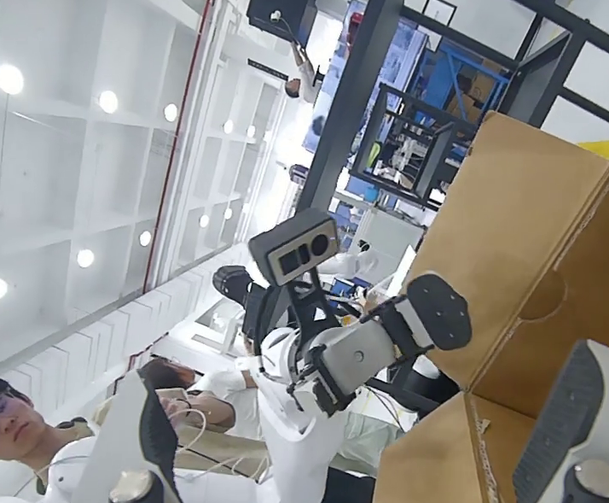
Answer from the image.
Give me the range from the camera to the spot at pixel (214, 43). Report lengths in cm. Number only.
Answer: 601.8
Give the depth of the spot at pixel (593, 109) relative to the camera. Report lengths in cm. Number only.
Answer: 102.3
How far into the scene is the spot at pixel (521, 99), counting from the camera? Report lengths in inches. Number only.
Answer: 37.3
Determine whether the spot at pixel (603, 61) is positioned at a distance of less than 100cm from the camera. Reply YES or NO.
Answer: NO
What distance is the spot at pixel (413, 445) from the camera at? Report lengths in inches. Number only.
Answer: 14.8
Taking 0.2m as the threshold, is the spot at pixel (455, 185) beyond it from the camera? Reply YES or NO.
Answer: YES
